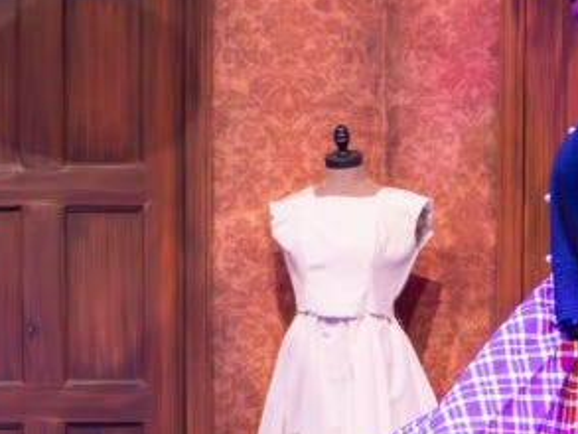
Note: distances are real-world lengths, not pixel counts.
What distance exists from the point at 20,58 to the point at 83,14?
8.2 inches

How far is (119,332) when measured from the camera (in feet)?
17.6

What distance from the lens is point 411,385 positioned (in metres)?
5.07

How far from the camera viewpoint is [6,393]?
5308mm

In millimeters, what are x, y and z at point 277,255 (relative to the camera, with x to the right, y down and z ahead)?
(-33, 104, 5314)

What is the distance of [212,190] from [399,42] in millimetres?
653

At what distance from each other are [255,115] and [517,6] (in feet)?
2.44

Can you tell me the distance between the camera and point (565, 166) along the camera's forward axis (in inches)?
103

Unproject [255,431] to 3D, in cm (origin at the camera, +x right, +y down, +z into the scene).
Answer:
(-9, 58, 536)

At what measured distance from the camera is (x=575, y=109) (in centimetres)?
518

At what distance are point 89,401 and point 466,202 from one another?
1149 mm

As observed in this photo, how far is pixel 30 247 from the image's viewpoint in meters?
5.30

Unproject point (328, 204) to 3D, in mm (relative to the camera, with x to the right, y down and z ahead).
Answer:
(101, -33, 5135)

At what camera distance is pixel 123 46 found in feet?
17.5

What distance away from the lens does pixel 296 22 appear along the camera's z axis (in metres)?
5.34

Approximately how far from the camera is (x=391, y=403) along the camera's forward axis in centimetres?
502

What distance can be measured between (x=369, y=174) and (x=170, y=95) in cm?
58

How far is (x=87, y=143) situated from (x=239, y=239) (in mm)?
486
